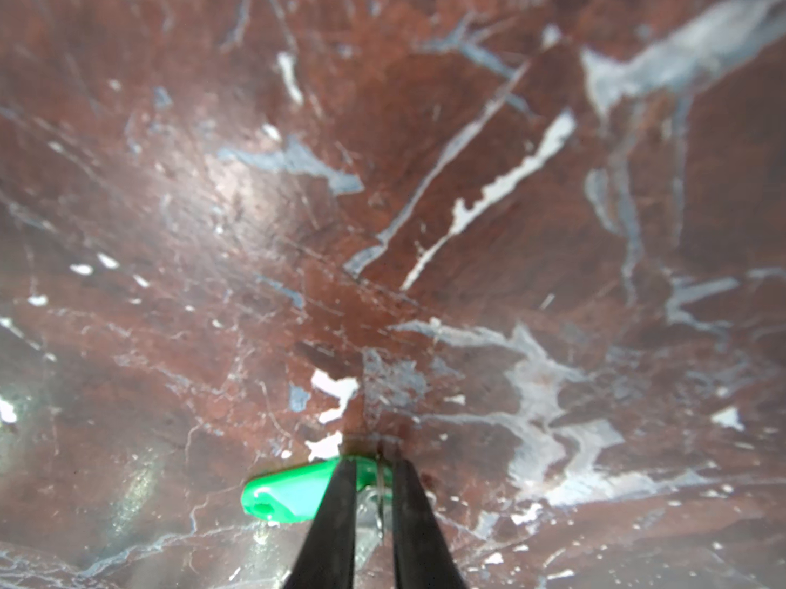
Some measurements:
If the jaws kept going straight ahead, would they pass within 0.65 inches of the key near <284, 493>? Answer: No
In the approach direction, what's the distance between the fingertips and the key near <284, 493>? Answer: 0.6 centimeters
